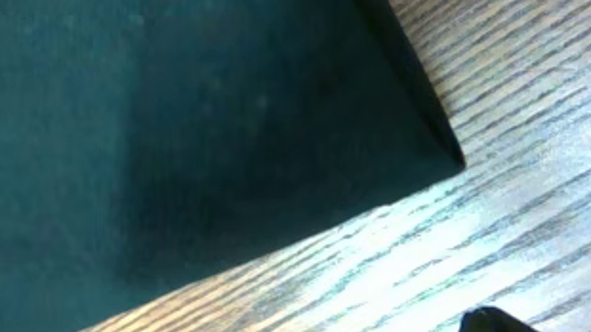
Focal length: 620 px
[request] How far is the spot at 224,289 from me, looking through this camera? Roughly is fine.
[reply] 17 cm
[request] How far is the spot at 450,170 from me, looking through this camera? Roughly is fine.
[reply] 15 cm
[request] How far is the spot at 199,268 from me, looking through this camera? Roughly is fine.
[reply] 17 cm
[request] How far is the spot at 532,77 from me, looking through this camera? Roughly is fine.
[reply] 14 cm
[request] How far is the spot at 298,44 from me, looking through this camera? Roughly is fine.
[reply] 14 cm
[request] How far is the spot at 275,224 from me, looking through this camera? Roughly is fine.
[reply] 16 cm
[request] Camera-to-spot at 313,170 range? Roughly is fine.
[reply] 15 cm
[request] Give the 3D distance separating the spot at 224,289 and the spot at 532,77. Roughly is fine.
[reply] 9 cm
